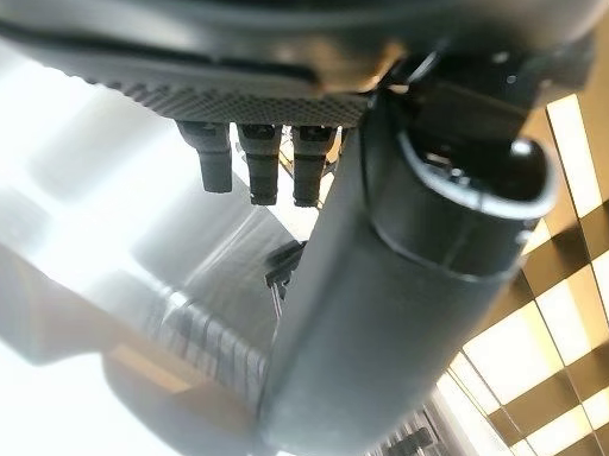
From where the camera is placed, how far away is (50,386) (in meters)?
0.09

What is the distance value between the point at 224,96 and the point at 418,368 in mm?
66

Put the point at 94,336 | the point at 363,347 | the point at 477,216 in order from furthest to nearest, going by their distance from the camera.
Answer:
the point at 94,336
the point at 363,347
the point at 477,216

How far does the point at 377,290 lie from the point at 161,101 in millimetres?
55

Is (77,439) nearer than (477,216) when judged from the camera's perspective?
No

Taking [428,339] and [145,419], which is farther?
[145,419]

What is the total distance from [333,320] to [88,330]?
0.08 meters

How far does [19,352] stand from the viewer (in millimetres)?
95

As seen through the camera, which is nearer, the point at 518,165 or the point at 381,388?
the point at 518,165

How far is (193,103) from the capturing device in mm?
73

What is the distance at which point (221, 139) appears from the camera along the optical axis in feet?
0.42

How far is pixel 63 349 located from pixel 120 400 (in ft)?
0.07

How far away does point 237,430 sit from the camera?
0.406 ft

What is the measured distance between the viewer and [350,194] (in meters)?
0.06

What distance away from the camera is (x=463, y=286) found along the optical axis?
60 millimetres

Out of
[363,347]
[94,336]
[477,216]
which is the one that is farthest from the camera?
[94,336]

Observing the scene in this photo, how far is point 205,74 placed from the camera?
0.06 m

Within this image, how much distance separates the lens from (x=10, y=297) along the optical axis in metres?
0.10

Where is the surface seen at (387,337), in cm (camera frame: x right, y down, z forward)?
(1.6, 2.1, 7.0)

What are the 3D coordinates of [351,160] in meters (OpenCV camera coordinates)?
(0.008, -0.012, 0.063)

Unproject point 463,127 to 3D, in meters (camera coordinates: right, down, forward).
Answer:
(0.024, -0.015, 0.055)

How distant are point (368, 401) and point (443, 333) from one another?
0.091ft
